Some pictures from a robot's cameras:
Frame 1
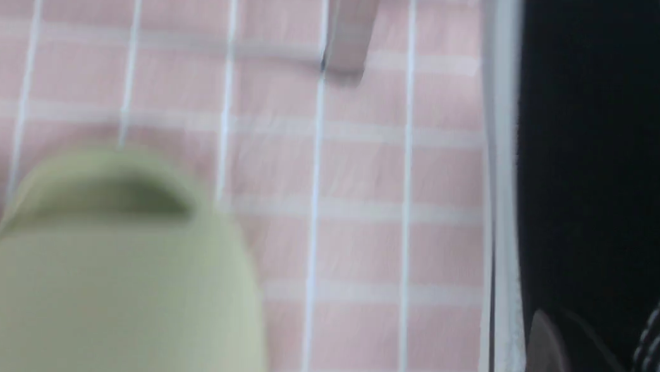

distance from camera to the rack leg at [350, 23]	25.2 cm.
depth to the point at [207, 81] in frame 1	29.9 cm.
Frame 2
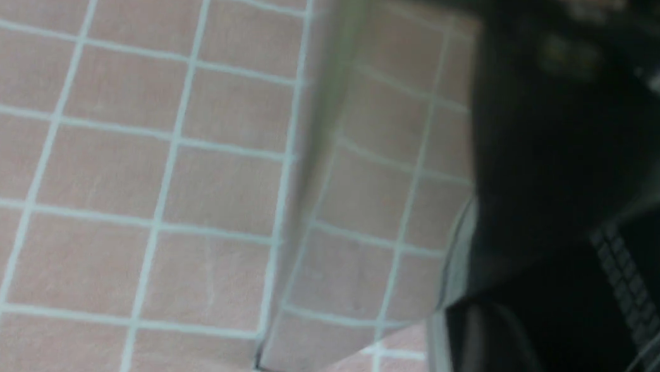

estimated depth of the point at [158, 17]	26.9 cm.
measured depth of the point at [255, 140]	25.5 cm.
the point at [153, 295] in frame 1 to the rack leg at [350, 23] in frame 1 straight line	14.0 cm.
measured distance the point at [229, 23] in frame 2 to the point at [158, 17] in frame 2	3.2 cm.
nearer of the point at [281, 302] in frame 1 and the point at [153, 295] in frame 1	The point at [153, 295] in frame 1.
